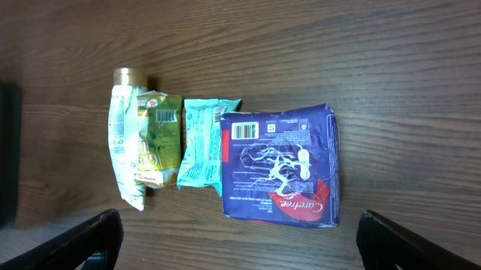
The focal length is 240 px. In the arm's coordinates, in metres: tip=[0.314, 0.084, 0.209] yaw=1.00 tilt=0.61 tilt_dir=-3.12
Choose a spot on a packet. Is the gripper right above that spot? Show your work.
Packet: pixel (199, 173)
Going straight down, the gripper lands at: (298, 179)
Error right in the picture ≈ -0.132 m
Error up in the picture ≈ -0.002 m
Picture right, in the arm's axes = (cos(yaw), sin(yaw)) = (cos(1.00), sin(1.00)) = (0.540, 0.841)
Picture up, in the arm's axes = (-sin(yaw), cos(yaw)) = (-0.841, 0.540)
Move = error right · picture right + error up · picture up = -0.132 · (0.540, 0.841) + (-0.002) · (-0.841, 0.540) = (-0.070, -0.112) m
New position = tip + move = (0.314, 0.084) + (-0.070, -0.112) = (0.244, -0.028) m
Length of the move = √((-0.070)² + (-0.112)²) = 0.132 m
Lined up (within 0.02 m)? 0.132 ≥ 0.02, so no
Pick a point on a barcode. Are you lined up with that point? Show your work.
Barcode: pixel (244, 130)
Going straight down, the gripper lands at: (298, 179)
Error right in the picture ≈ -0.059 m
Error up in the picture ≈ 0.051 m
Picture right, in the arm's axes = (cos(yaw), sin(yaw)) = (cos(1.00), sin(1.00)) = (0.540, 0.841)
Picture up, in the arm's axes = (-sin(yaw), cos(yaw)) = (-0.841, 0.540)
Move = error right · picture right + error up · picture up = -0.059 · (0.540, 0.841) + 0.051 · (-0.841, 0.540) = (-0.075, -0.022) m
New position = tip + move = (0.314, 0.084) + (-0.075, -0.022) = (0.239, 0.062) m
Length of the move = √((-0.075)² + (-0.022)²) = 0.078 m
Lined up (within 0.02 m)? 0.078 ≥ 0.02, so no
